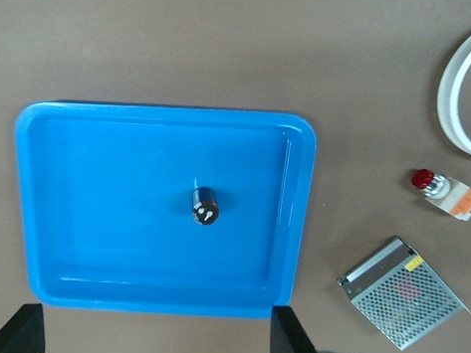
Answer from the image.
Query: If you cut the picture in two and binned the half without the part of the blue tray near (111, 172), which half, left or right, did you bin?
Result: right
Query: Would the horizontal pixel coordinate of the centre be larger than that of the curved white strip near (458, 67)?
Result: no
